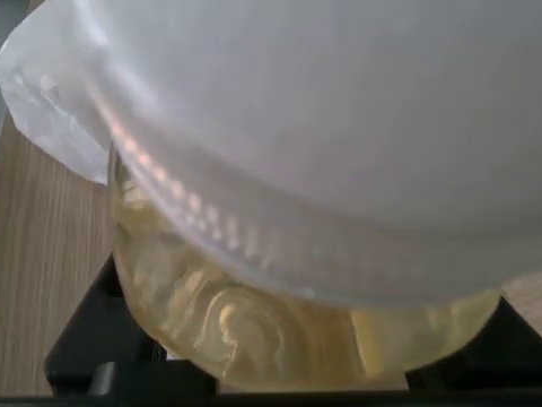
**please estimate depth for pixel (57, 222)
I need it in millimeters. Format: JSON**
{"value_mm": 281}

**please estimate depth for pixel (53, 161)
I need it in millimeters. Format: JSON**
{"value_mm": 312}

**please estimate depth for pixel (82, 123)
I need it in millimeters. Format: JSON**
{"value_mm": 265}

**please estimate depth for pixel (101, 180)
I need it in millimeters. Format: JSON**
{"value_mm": 304}

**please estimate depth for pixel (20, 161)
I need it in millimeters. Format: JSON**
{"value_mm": 301}

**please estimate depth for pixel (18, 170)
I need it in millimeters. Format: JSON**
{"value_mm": 295}

